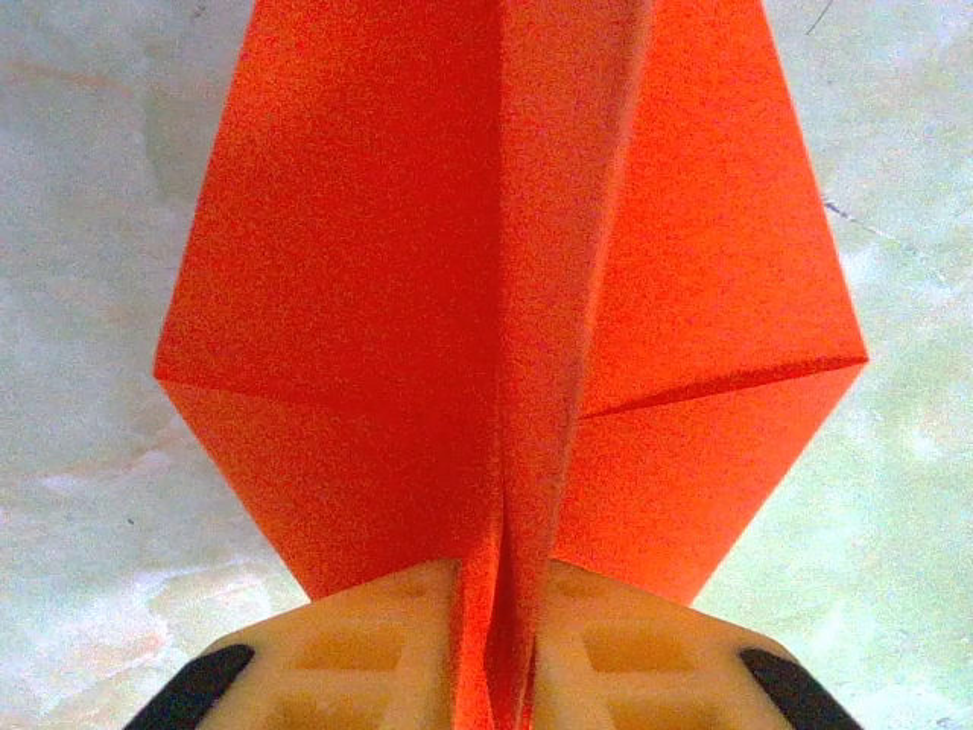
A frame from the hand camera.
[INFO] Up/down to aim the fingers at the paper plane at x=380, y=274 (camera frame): Up
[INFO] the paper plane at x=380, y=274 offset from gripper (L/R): 1.7 cm to the left
